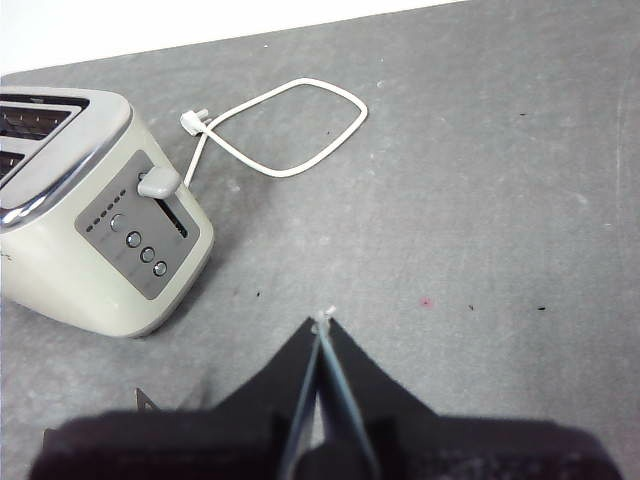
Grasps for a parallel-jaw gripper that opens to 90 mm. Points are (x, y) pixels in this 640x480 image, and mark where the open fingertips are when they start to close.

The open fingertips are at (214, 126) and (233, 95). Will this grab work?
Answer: No

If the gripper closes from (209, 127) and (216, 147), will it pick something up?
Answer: No

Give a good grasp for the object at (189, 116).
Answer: [[174, 137], [216, 120]]

